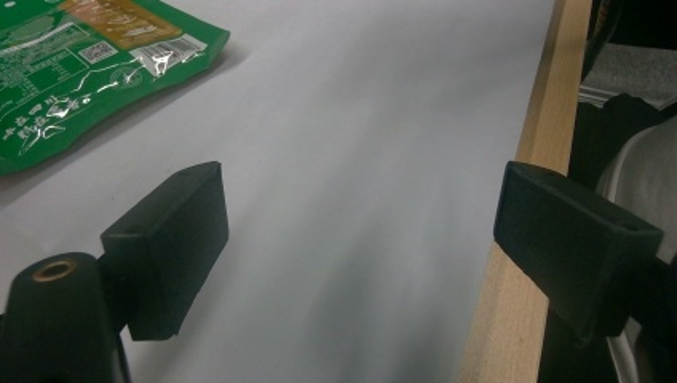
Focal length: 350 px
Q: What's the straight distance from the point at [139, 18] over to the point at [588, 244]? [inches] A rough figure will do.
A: 12
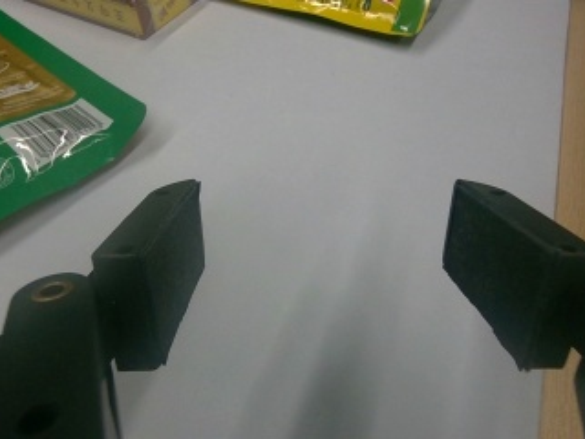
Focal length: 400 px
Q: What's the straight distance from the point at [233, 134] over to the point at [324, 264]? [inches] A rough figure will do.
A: 3
